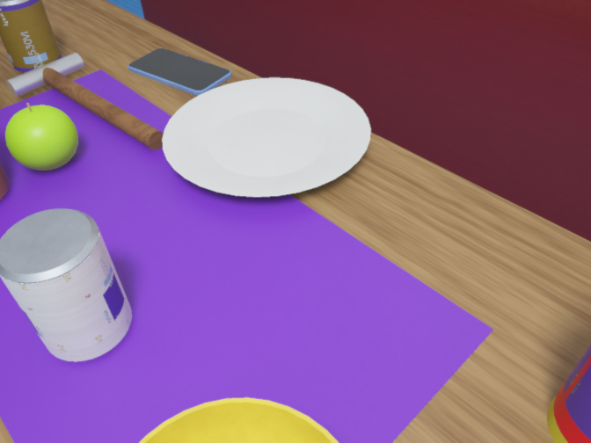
Seen from the camera, the phone at (180, 71) lies at a depth of 76.0 cm.
As far as I can tell, the hammer at (83, 98) is 68.2 cm from the camera.
Point (87, 314) sits 38.2 cm from the camera.
The 3D distance between the phone at (180, 71) and the hammer at (83, 98) comes to 14.9 cm.
Comparing how far the can at (64, 283) and the plate at (266, 137) are from the camera, the nearer is the can.
Point (79, 117) sits deeper in the scene than point (373, 229), by 16.7 cm.
In this photo, of point (45, 47) and point (265, 71), the one closer to the camera is point (45, 47).
